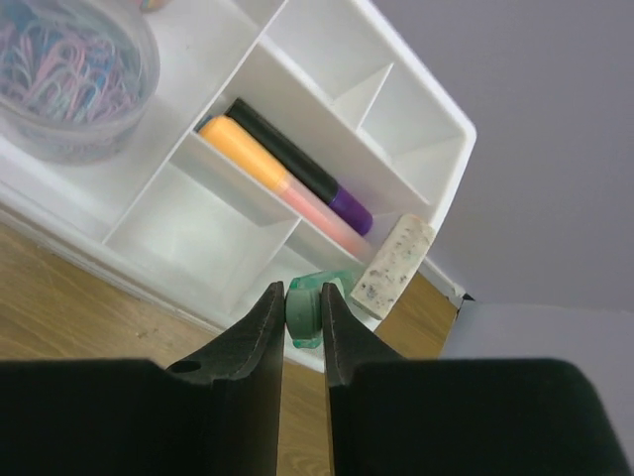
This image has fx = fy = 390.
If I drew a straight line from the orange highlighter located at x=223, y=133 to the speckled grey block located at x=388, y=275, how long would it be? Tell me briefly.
About 0.102 m.
